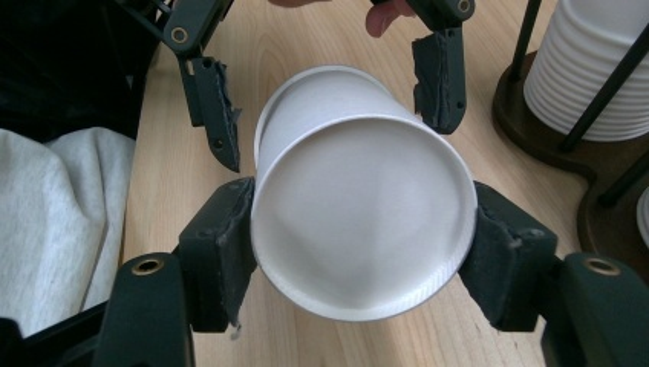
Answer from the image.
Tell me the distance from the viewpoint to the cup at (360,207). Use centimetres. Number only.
8.0
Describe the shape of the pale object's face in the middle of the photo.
Round, like a disc
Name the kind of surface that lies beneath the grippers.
A light wood-grain tabletop
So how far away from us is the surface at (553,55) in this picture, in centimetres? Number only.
18.1
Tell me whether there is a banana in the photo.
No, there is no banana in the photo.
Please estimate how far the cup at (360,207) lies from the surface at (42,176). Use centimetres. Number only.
25.3
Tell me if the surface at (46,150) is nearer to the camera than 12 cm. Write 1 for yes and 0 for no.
0
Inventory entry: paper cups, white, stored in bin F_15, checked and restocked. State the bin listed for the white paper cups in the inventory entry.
The white paper cups are listed in bin F_15.
